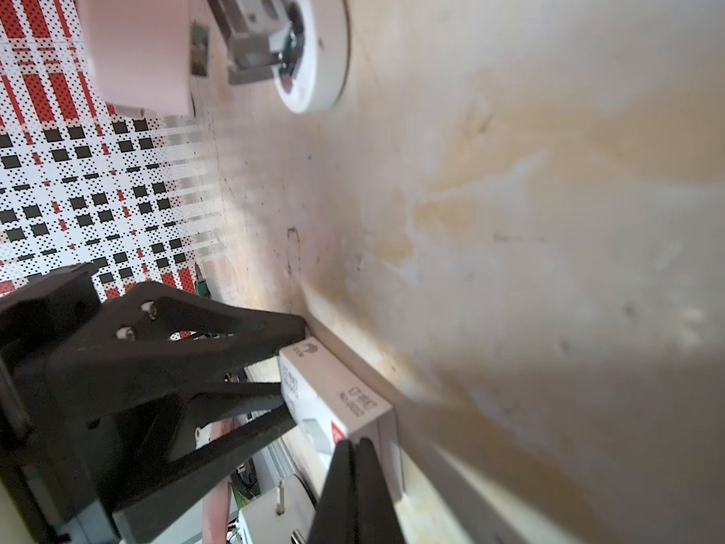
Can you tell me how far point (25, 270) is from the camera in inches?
23.77

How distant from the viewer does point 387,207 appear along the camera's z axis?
7.5 cm

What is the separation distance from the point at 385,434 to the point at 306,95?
8.3 cm

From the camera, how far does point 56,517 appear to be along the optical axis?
11.5cm

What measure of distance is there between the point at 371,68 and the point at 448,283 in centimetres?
4.2

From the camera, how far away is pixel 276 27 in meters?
0.068

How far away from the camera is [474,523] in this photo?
0.258ft

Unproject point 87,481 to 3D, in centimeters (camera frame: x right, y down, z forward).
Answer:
(-9.1, 6.5, 11.3)

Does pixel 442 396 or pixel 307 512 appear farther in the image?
pixel 307 512

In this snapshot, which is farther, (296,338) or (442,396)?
(296,338)

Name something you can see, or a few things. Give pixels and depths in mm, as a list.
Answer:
- box (328, 390): 107 mm

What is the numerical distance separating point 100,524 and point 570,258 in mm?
160

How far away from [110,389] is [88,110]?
703 mm

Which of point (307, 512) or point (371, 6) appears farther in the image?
point (307, 512)

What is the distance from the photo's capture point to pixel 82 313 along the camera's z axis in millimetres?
133

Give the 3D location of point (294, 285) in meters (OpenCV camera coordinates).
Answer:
(-0.029, 0.005, 0.147)

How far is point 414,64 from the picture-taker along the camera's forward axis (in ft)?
0.188

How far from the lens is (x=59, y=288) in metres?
0.121
